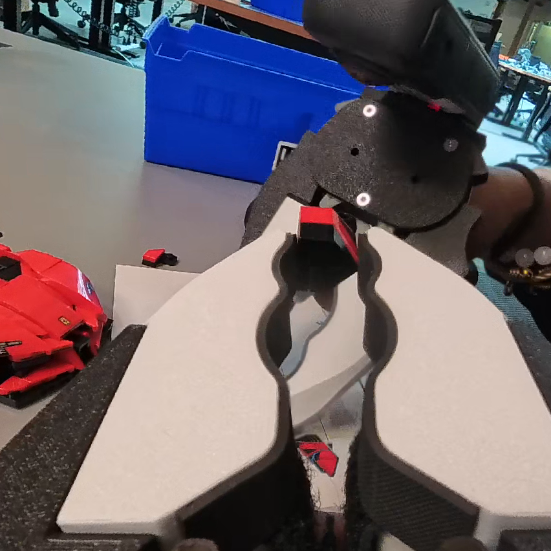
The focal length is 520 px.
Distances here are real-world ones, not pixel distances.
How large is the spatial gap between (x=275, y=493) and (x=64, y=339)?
6.75 inches

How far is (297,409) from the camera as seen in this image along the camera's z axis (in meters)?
0.211

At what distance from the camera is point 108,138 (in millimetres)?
507

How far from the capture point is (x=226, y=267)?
0.113m

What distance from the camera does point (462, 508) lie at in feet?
0.206

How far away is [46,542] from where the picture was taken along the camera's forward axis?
0.214ft

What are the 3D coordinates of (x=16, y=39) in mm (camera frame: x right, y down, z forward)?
(-359, -333, 774)

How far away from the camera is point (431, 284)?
10.2cm

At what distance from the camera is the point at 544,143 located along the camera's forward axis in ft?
12.291

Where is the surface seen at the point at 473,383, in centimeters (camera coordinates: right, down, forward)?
(3.1, 1.7, 7.9)

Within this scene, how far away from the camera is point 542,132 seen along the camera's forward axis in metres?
3.798

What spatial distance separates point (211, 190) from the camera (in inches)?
17.99

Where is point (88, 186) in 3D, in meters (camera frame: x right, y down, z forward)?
(-0.135, -0.066, 0.401)
